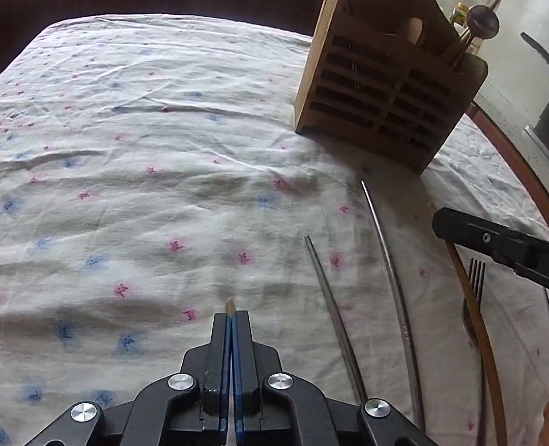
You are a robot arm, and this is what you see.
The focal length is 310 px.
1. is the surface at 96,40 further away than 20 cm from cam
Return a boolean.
true
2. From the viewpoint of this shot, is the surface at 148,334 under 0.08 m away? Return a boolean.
false
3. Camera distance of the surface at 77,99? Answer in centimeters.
22.6 cm
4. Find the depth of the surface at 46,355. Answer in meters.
0.106 m
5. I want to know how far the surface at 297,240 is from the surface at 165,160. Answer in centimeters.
10.3 cm
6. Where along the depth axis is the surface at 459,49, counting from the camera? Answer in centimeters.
23.3 cm
